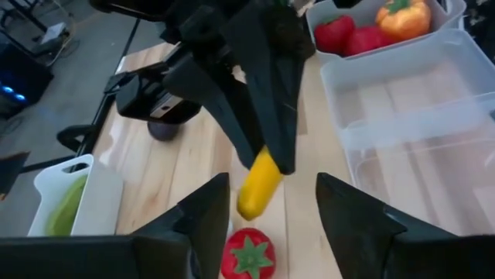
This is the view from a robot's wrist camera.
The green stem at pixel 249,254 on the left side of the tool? yep
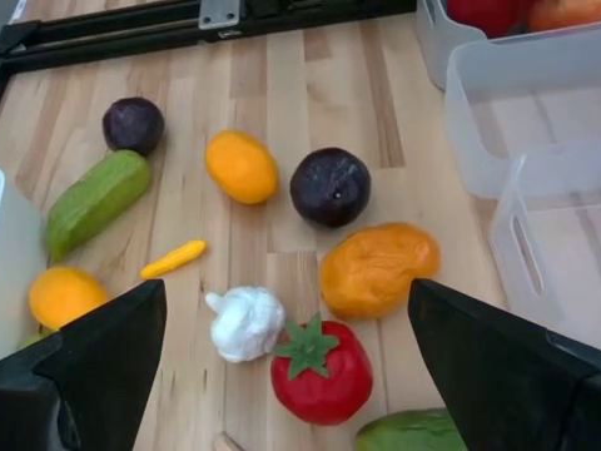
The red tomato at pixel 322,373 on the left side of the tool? nope
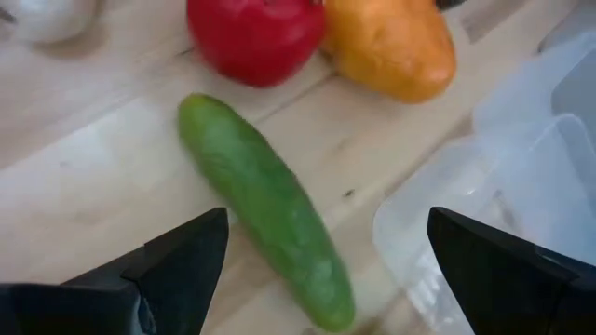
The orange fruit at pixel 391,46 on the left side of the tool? nope
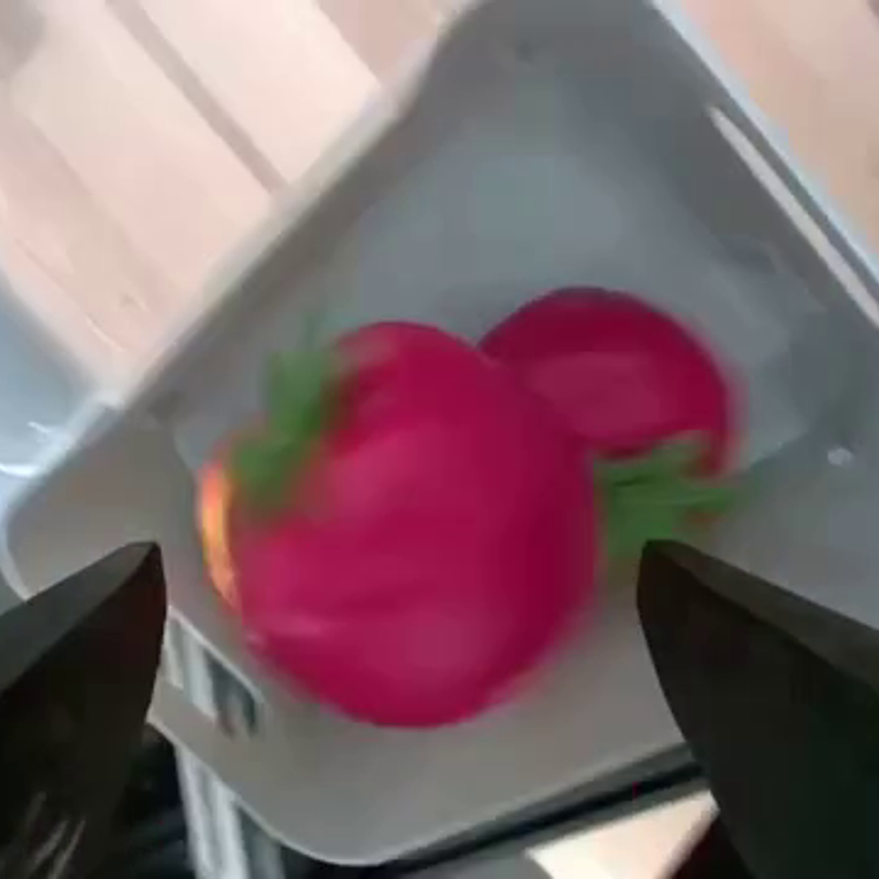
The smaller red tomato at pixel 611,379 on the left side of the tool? nope
